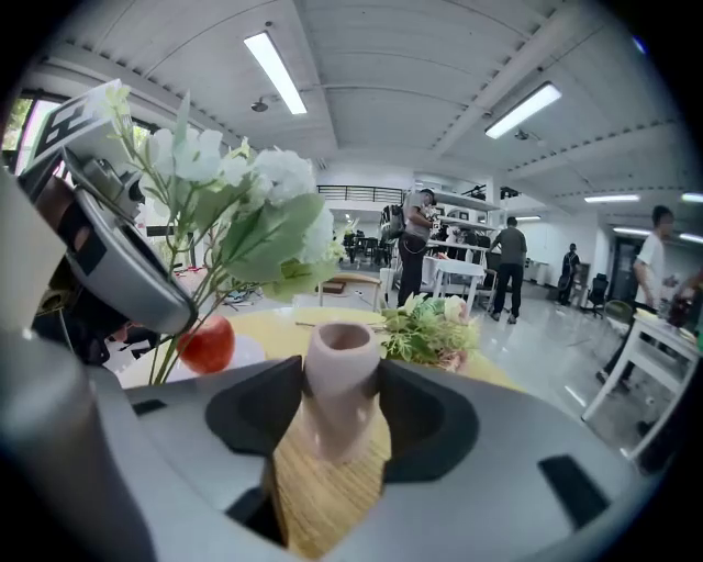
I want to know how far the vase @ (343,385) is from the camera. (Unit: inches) around 3.1 inches
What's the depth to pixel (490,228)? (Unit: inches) around 96.0 inches
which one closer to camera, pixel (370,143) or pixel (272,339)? pixel (272,339)
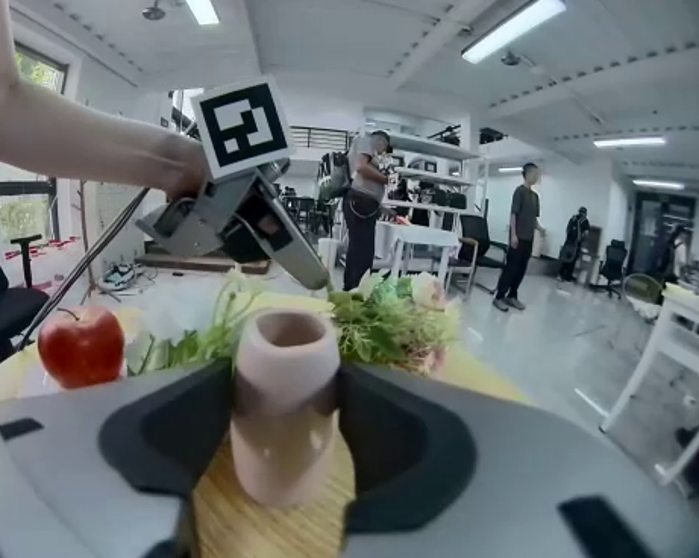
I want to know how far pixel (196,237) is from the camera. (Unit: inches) around 6.5 inches
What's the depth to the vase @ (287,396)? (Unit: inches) around 3.3 inches
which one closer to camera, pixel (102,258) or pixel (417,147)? pixel (102,258)
